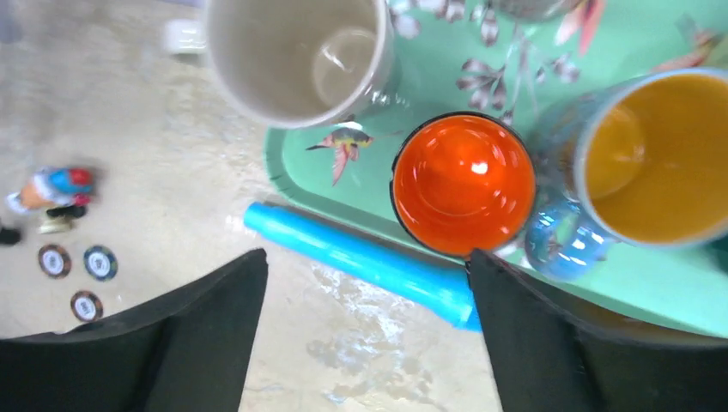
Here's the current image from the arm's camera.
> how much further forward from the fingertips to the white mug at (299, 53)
7.1 in
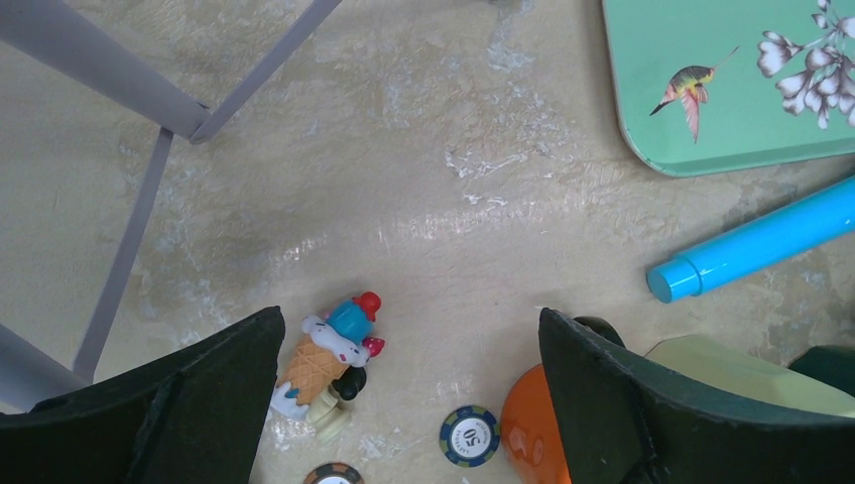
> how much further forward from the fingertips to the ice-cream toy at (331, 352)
1.2 in
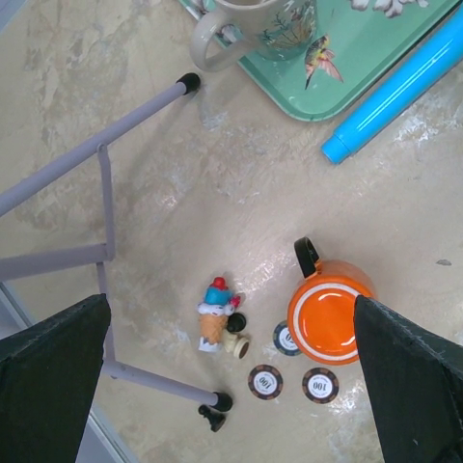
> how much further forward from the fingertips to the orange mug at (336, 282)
5.1 in
